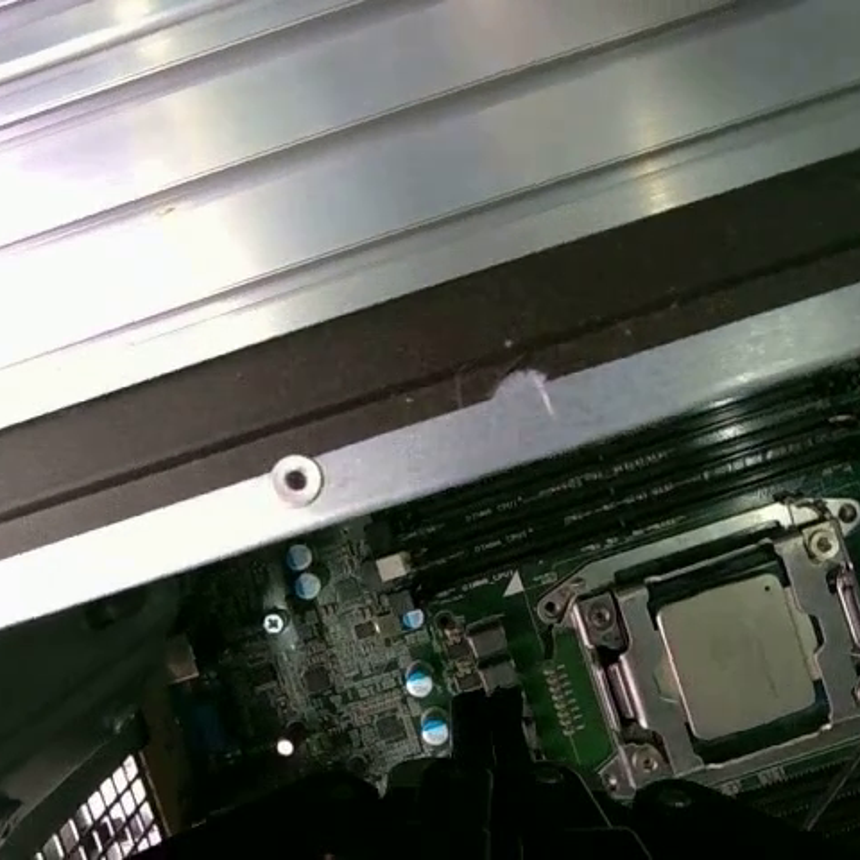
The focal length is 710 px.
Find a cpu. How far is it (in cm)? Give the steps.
Position in the image: (742, 662)
Edges: (719, 586), (764, 724)
Apparent size = √((764 − 719)² + (724 − 586)²) = 145 px
Actual size ≈ 4.3 cm
Distance = focal length × actual size / apparent size = 710 × 4.3 / 145 = 21.1 cm
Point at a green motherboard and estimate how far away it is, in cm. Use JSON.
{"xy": [369, 701], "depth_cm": 21.7}
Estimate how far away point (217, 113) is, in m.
0.240
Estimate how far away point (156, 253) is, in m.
0.244
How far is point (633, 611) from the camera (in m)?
0.207
